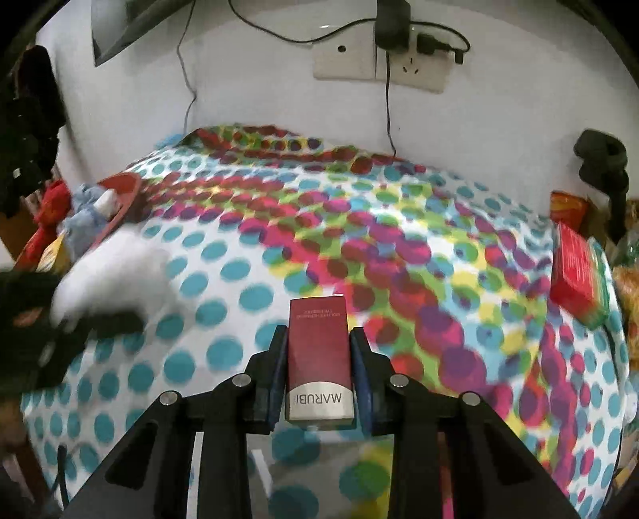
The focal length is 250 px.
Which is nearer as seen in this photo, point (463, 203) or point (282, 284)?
point (282, 284)

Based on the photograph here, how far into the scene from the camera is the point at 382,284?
0.17 meters

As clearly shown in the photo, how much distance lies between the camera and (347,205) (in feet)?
0.77

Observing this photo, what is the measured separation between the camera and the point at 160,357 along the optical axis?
0.13 meters

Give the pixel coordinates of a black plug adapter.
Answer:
[393,24]

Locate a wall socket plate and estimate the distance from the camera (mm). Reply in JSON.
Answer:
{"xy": [380, 67], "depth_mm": 211}

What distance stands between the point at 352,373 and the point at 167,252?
0.652 feet

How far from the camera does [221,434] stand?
53 millimetres

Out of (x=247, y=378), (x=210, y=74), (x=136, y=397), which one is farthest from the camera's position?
(x=210, y=74)

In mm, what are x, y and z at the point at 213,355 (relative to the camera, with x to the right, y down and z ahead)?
(-65, 51, 135)

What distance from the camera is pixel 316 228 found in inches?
8.31

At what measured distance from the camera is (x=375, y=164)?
0.27m

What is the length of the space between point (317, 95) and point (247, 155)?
14.0 cm

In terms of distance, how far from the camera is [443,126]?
236mm

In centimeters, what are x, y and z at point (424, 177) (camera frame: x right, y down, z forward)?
(13.1, -11.8, 27.1)

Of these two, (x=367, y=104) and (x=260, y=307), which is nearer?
(x=260, y=307)

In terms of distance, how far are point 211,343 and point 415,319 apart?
13.1 cm

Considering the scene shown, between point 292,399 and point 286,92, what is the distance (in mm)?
369

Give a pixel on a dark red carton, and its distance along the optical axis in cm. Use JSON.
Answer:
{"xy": [318, 359], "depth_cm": 9.8}

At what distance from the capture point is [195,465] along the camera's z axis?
89 millimetres
